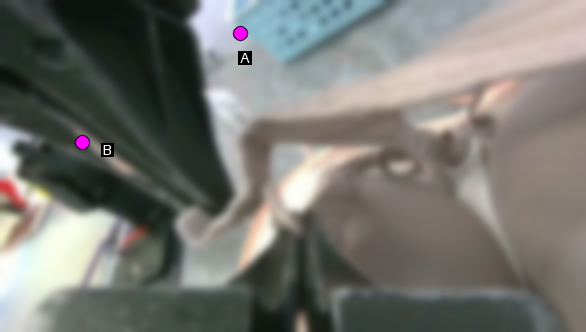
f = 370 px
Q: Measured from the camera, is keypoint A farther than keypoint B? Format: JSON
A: {"result": true}
